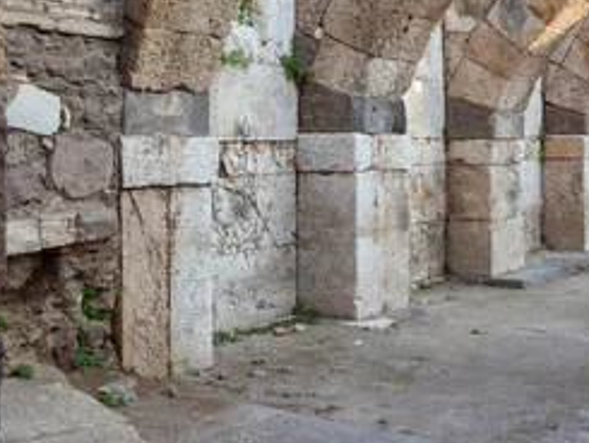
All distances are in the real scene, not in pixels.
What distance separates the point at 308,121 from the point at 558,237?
426cm

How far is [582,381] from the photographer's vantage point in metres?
4.68

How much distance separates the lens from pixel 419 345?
5525 millimetres

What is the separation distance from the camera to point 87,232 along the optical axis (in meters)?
4.34

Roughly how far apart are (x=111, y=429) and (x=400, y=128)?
354 centimetres

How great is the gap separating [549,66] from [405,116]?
12.3ft

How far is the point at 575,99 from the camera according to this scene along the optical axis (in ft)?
30.9

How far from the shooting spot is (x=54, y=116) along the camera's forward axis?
4209mm

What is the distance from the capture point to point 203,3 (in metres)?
4.54

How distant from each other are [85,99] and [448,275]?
437 cm

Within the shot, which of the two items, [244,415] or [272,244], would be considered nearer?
[244,415]

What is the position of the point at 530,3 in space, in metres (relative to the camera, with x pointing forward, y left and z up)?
(7.65, -1.83, 1.69)

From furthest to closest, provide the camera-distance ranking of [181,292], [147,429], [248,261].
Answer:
[248,261] > [181,292] > [147,429]

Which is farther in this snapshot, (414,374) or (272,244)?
(272,244)

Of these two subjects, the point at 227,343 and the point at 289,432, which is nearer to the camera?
the point at 289,432

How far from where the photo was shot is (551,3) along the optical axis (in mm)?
7598

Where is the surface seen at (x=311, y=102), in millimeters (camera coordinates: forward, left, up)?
(6051, -105, 718)

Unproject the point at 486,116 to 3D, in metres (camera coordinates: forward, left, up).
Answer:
(7.88, -1.53, 0.83)

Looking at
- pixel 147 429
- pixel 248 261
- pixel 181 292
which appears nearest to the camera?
pixel 147 429

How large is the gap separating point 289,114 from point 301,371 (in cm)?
178

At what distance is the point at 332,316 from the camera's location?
6.14 metres

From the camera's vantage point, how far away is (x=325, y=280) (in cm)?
614

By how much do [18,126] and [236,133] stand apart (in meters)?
1.79
